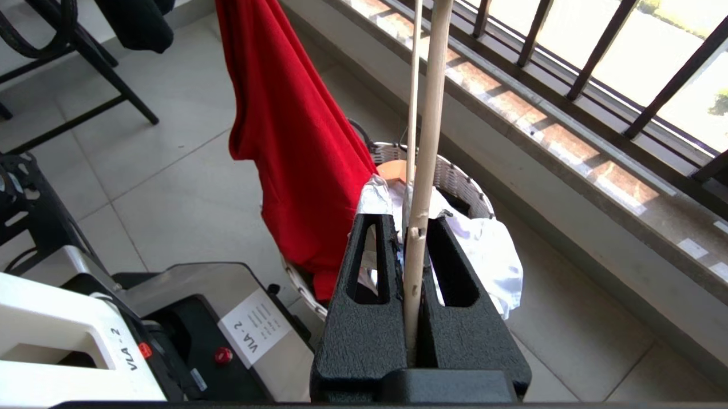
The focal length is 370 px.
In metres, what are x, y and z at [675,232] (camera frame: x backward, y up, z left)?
(-0.647, -0.050, -0.550)

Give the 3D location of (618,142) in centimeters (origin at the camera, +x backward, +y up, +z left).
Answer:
(-69.5, 11.8, -48.3)

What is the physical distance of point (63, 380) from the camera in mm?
305

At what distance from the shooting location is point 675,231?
648 mm

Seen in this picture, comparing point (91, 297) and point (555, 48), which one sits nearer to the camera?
point (91, 297)

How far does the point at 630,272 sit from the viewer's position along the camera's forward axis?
0.770 metres

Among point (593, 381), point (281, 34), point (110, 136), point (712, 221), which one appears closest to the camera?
point (281, 34)

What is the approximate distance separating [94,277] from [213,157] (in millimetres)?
717

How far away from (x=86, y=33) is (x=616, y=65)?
1.535 m

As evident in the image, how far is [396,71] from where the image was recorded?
103.2cm

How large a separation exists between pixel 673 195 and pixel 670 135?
0.110 meters

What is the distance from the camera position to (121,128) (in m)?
1.241

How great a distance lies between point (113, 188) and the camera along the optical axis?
1127 mm

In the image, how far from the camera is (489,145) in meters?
0.898

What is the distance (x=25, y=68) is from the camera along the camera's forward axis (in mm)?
1218

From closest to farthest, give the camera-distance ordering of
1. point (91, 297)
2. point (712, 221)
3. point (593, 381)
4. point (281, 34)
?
point (281, 34) < point (91, 297) < point (712, 221) < point (593, 381)

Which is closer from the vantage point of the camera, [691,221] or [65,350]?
[65,350]

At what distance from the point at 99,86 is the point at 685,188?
1724 mm

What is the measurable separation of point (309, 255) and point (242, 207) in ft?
1.800

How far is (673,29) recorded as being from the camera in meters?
0.572

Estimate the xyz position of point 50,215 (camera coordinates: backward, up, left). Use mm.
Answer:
(-537, -16, 454)

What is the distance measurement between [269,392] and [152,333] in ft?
0.660
